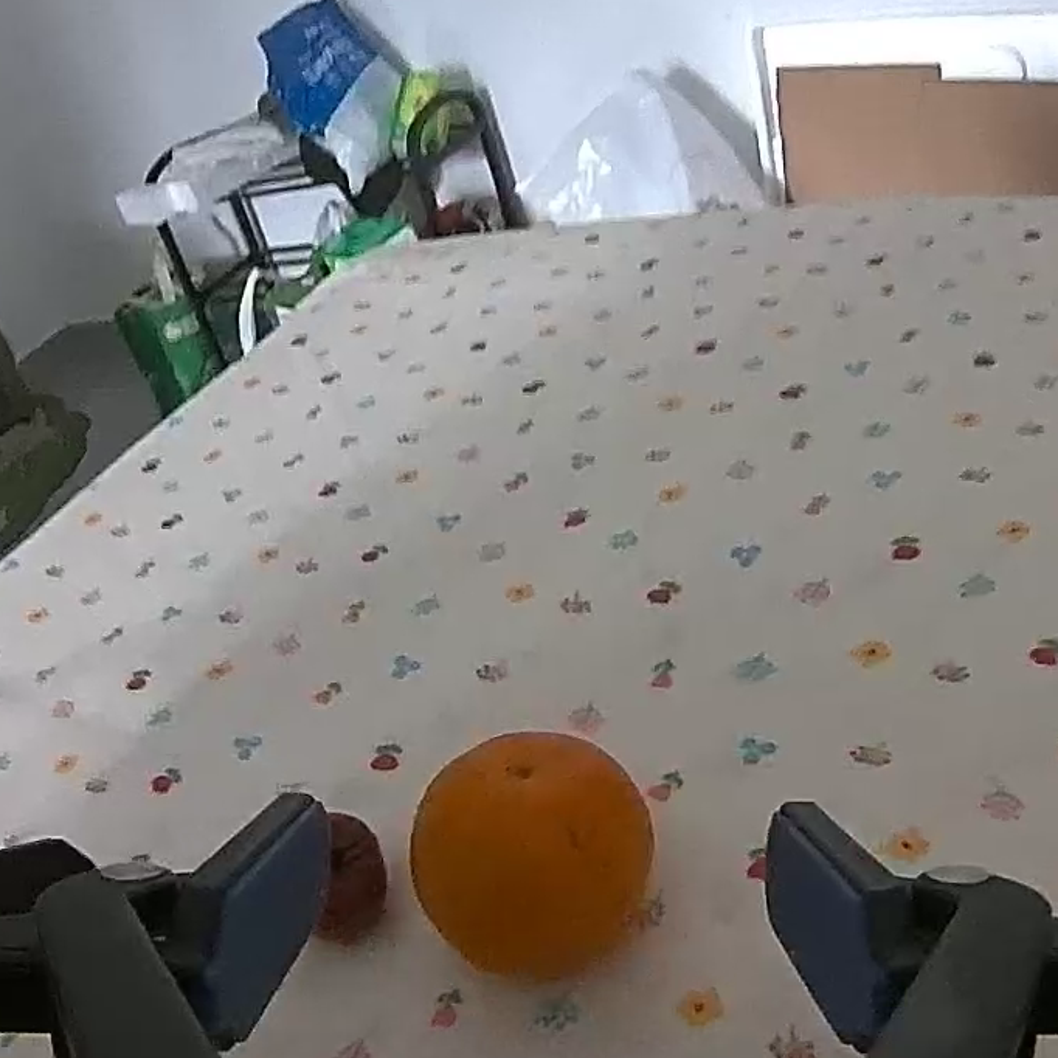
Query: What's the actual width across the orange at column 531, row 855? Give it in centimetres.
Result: The span of the orange at column 531, row 855 from edge to edge is 4.0 cm.
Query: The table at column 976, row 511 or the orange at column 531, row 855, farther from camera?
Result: Depth comparison of the table at column 976, row 511 and the orange at column 531, row 855: the farther is the table.
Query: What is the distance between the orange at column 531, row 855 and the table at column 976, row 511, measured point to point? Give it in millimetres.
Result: The 3D distance between the orange at column 531, row 855 and the table at column 976, row 511 comes to 145 mm.
